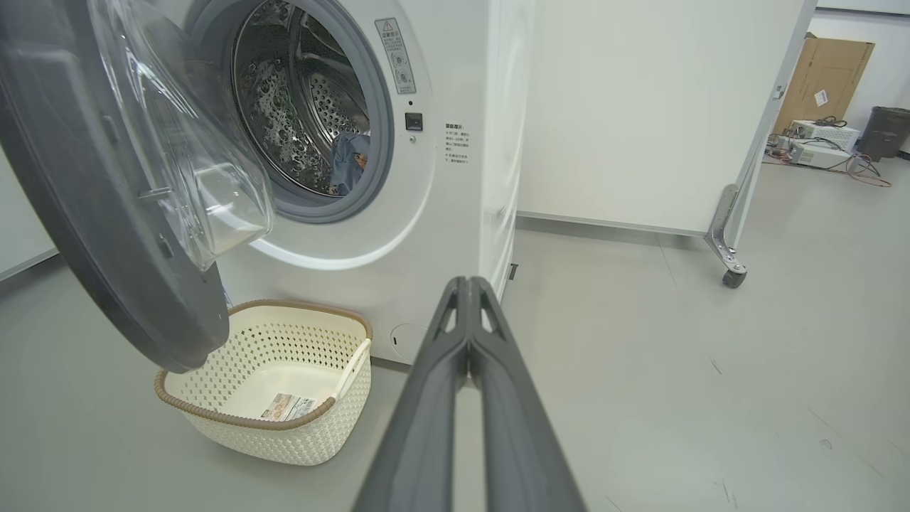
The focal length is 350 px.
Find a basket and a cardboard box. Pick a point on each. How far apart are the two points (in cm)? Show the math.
Basket: at (292, 354), depth ≈ 68.4 cm
Cardboard box: at (832, 57), depth ≈ 203.8 cm
Offset across the image ≈ 317.7 cm
Depth offset = 203.8 - 68.4 = 135.4 cm
Straight-line distance = sqrt(offset across the image^2 + depth offset^2) = sqrt(317.7^2 + 135.4^2) = 345.3 cm
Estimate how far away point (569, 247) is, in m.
1.135
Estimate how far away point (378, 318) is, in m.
0.623
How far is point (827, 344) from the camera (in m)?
0.753
